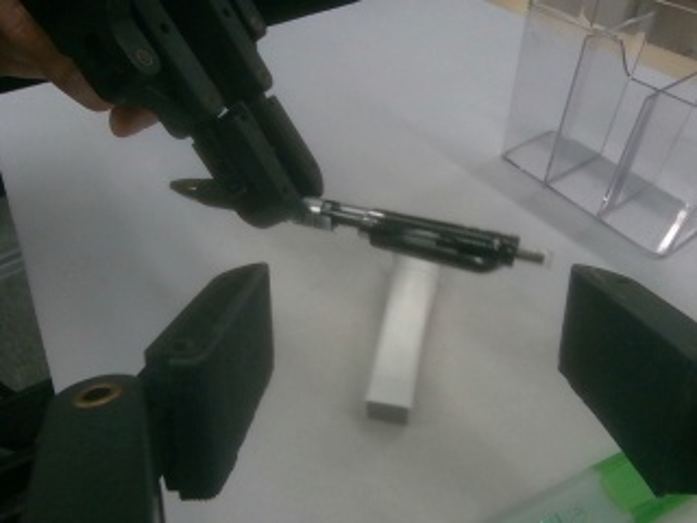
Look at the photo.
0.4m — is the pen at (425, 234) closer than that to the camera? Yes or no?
yes
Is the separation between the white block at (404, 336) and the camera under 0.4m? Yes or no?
yes
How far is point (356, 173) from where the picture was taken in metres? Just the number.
0.324
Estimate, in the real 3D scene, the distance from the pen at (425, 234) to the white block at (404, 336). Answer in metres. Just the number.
0.061
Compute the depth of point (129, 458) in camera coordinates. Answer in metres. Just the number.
0.053
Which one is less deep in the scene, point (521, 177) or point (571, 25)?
point (571, 25)
